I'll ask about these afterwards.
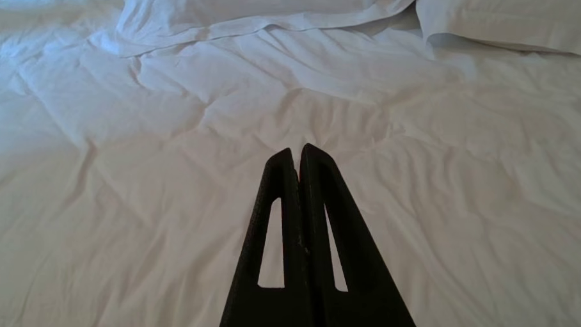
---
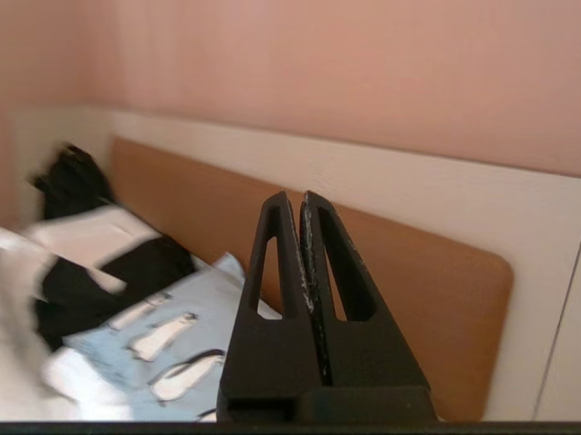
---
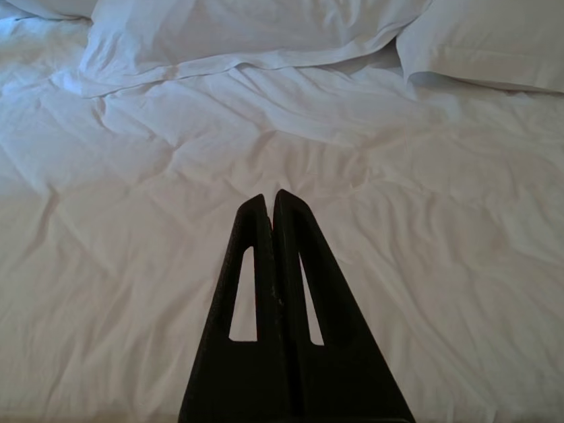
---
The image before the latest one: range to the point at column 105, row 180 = 74.0in
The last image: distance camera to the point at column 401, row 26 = 34.6in
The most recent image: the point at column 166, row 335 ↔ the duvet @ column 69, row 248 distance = 7.0in
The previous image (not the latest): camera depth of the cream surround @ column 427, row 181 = 23.6in
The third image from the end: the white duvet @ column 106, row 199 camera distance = 20.3in
